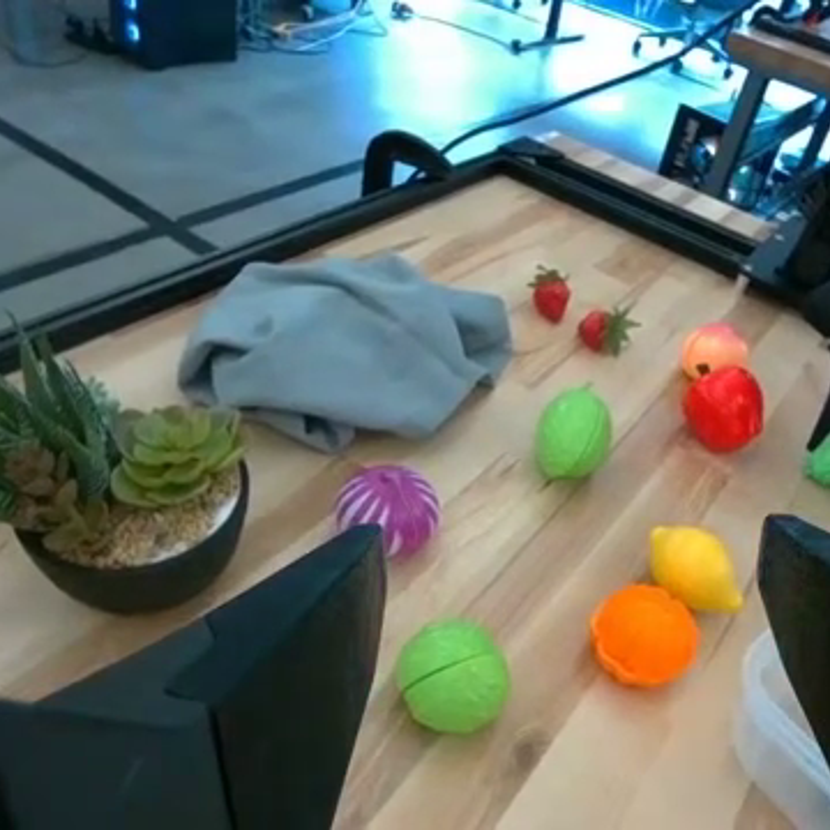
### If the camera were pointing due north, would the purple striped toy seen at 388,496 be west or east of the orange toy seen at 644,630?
west

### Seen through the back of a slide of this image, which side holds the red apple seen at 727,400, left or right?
left

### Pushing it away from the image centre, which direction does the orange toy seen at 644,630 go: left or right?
right

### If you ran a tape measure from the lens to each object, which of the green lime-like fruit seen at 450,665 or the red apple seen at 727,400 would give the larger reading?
the red apple

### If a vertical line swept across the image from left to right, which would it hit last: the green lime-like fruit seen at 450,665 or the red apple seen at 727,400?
the red apple

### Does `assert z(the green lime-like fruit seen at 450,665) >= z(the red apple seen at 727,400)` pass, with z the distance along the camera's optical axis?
no

